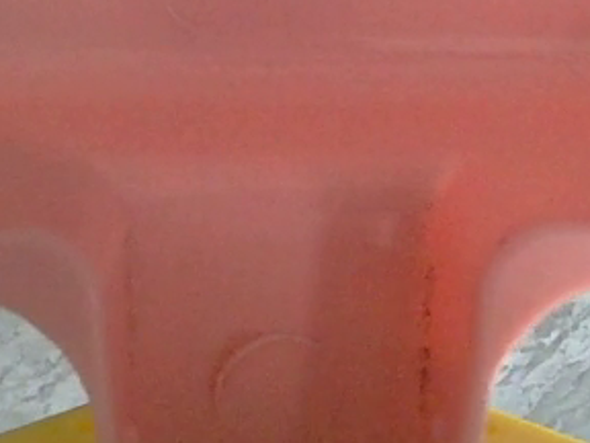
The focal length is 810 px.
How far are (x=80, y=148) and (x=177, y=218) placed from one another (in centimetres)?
1.0

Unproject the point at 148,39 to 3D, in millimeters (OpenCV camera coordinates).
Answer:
(-13, -16, 71)

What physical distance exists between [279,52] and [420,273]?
28mm

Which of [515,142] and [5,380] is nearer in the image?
[515,142]

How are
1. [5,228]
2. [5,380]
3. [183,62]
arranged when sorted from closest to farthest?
[5,228]
[183,62]
[5,380]

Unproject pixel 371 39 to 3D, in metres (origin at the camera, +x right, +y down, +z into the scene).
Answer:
(0.007, -0.017, 0.074)

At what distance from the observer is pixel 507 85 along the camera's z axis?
69 mm

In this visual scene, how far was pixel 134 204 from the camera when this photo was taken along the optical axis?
0.053m

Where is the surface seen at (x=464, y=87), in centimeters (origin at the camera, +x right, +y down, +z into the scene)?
(1.4, -1.2, 6.9)

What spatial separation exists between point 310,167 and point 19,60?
0.102ft

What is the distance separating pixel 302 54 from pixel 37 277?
33 mm

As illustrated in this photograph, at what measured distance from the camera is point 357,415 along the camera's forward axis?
5.7 centimetres

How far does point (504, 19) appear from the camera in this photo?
0.244 ft

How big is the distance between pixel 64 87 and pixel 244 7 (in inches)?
0.70

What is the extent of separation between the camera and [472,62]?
7.2 cm

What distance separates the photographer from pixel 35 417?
0.172 meters

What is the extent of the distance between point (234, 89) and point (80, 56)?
0.049 ft

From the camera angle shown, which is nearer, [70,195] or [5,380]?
[70,195]

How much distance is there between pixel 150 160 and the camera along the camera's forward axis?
56mm

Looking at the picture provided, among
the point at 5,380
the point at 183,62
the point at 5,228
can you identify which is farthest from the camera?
the point at 5,380

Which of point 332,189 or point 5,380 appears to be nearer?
point 332,189

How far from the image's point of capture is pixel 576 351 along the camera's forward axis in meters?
0.190

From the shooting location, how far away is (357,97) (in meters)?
0.066
